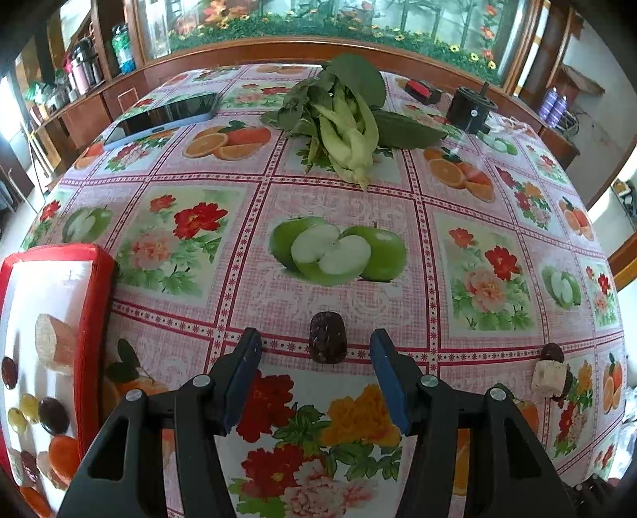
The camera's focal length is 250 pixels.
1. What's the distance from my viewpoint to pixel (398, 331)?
13.0 cm
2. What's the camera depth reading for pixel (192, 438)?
4.8 cm
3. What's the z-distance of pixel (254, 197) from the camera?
17.1 cm
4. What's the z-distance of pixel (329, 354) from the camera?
11.2 cm
